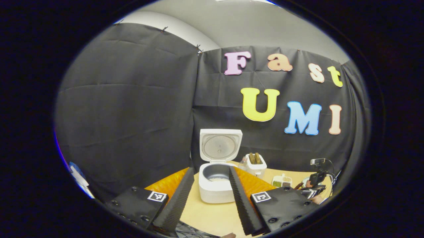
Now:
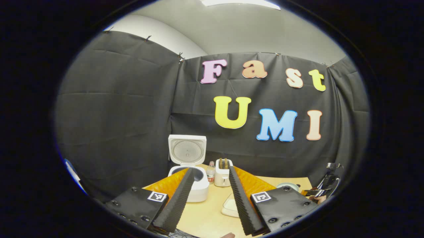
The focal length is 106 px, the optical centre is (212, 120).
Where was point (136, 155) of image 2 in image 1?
[156, 152]
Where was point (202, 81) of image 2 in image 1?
[226, 72]
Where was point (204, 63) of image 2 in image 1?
[226, 55]
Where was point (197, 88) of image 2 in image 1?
[221, 79]
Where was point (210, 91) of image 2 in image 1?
[236, 82]
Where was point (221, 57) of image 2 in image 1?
[243, 49]
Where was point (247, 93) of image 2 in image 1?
[275, 85]
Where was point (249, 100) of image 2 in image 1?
[278, 92]
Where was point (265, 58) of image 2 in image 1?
[288, 52]
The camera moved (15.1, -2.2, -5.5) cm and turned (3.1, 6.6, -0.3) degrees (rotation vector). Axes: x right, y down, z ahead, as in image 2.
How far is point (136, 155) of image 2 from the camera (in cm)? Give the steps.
Same point in image 1: (156, 152)
Lens distortion: too large to triangulate
Depth by eye: about 78.3 cm
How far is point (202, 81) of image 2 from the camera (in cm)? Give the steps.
Same point in image 1: (226, 72)
Lens distortion: too large to triangulate
Depth by eye: about 115.7 cm
